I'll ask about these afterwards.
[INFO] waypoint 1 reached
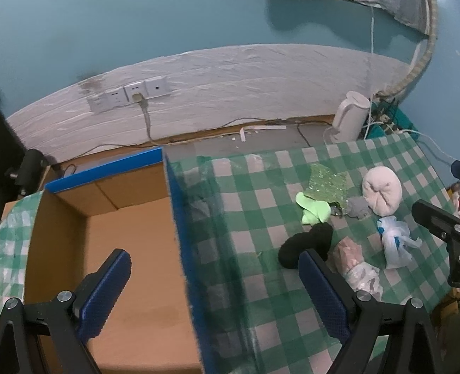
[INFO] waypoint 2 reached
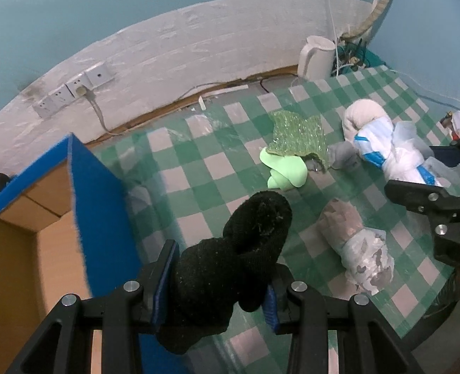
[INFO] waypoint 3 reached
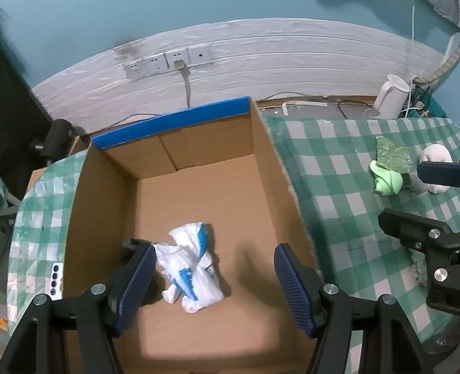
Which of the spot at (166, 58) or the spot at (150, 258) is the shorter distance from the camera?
spot at (150, 258)
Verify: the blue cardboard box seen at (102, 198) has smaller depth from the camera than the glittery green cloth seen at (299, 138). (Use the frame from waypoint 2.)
Yes.
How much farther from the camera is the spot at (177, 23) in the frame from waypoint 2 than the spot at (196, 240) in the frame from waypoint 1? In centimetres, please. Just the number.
23.5
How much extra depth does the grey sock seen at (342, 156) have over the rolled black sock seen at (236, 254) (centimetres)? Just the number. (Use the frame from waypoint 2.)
16.7
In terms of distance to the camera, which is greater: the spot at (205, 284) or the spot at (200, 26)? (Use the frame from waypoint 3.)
spot at (200, 26)
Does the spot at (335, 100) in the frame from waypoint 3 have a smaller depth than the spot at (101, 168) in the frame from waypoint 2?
No.
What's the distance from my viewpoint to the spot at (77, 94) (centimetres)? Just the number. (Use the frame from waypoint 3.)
70.2
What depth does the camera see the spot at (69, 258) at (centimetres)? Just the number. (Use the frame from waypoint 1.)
27.8
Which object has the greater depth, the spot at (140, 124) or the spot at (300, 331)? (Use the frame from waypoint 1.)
spot at (140, 124)
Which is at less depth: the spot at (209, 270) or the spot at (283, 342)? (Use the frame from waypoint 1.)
spot at (283, 342)
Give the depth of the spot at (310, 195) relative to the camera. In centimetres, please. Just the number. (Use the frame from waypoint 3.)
27.6
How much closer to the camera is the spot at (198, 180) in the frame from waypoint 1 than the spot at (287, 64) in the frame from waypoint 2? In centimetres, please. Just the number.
50.7
